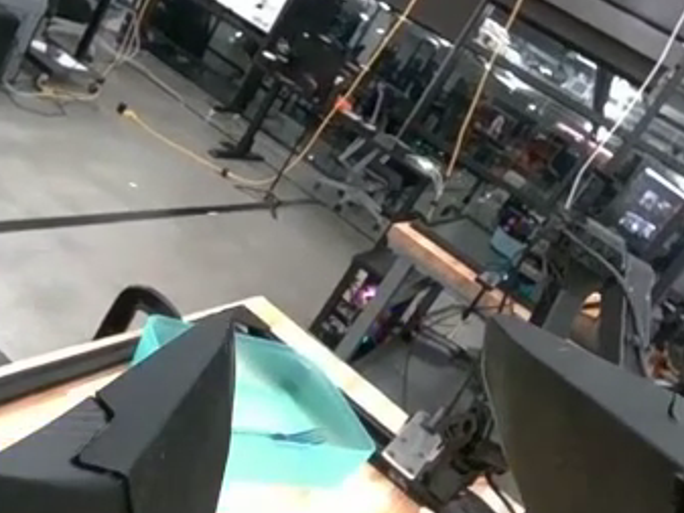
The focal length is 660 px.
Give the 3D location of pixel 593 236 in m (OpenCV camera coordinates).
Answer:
(0.304, -0.025, 0.817)

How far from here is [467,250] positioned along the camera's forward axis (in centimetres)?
227.1

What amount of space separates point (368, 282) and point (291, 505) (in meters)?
2.211

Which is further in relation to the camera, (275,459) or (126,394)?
(275,459)

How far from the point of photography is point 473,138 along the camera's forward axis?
14.611 feet

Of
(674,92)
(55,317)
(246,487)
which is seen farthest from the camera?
(674,92)

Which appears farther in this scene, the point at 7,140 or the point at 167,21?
the point at 167,21

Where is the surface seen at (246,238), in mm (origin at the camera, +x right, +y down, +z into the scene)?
(-540, -104, 3655)

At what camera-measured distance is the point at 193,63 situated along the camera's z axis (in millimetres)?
5358

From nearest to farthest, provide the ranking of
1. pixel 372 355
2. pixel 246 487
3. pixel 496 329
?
pixel 496 329, pixel 246 487, pixel 372 355

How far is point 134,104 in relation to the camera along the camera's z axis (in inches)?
182.34

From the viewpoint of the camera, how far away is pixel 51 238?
2516 millimetres

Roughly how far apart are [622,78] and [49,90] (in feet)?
11.673

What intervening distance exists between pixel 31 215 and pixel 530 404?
277.2cm

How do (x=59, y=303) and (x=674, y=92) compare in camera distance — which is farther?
(x=674, y=92)

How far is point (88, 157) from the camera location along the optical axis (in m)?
3.358

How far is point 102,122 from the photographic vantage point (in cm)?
392.4

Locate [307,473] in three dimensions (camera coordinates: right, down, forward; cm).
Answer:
(-3.9, 23.2, 71.4)

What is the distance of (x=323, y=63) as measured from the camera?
4.315m

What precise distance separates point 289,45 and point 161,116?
109.1 centimetres

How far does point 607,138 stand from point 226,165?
2518 mm

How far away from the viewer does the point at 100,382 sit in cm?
67.3

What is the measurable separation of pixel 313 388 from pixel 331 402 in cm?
3.7
